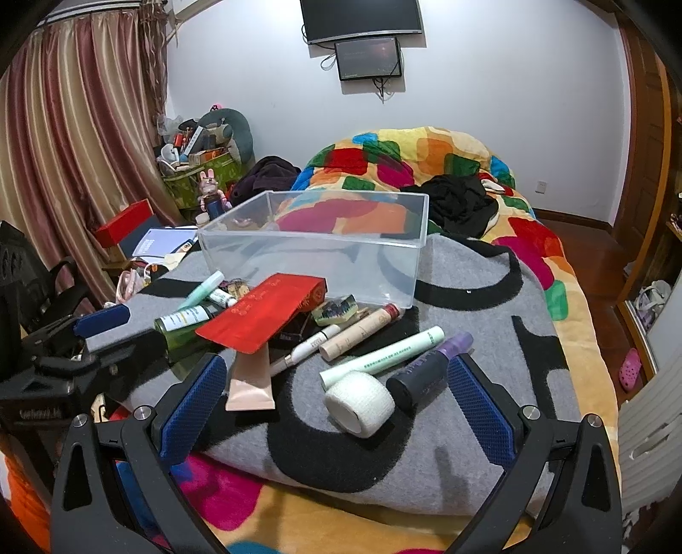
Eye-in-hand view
1. Locate a peach tube and estimate the distance from the camera (inches).
[251, 379], 6.8 inches
2. Which one is closer up, the red envelope or the spot at [452, 485]?
The spot at [452, 485].
3. Quick one: depth of the dark purple tube? (Unit: inches)
6.5 inches.
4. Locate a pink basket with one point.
No pink basket in this image.
5. Looking at this photo, what's the depth of the spot at [487, 253]? (Unit: inches)
12.1 inches.
6. Give the pixel coordinates of the grey blanket.
[469, 324]
7. What's the distance from my viewpoint to the spot at [275, 431]? (Unit: inches)
6.1 inches.
